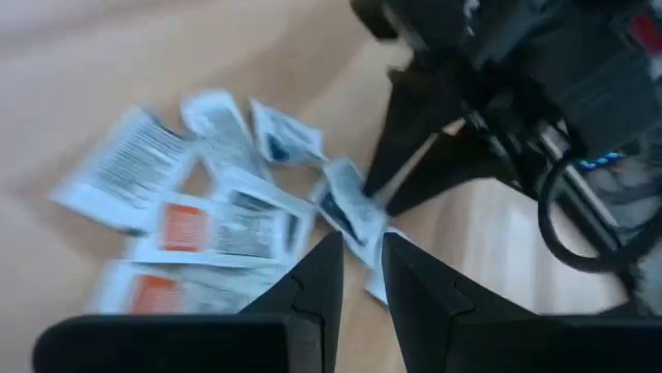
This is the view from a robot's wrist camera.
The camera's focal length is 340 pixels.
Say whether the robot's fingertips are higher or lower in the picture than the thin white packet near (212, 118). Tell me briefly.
In the picture, the robot's fingertips appear lower than the thin white packet near (212, 118).
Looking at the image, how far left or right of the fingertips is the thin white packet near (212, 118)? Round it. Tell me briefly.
Estimate: 7 centimetres to the left.
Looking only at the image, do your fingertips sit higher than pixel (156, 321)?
Yes.
